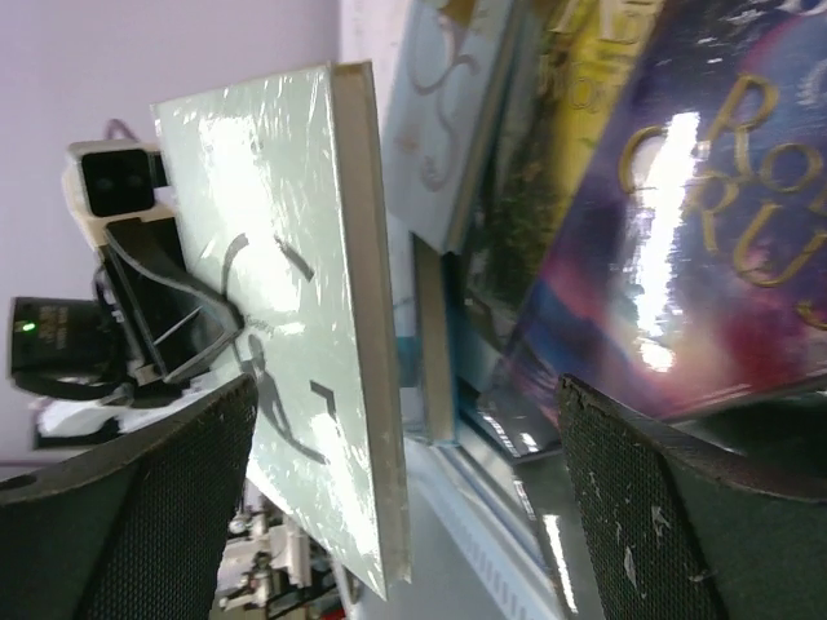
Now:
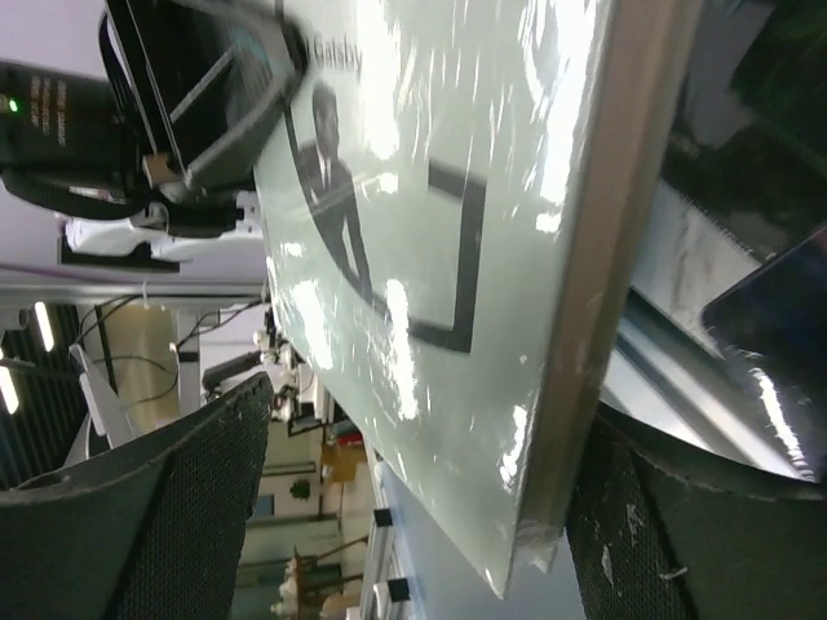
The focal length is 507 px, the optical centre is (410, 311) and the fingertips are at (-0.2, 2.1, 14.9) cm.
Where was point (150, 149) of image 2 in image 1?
[135, 356]
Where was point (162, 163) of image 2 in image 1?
[148, 369]
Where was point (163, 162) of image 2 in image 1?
[149, 368]
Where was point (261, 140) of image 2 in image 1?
[217, 355]
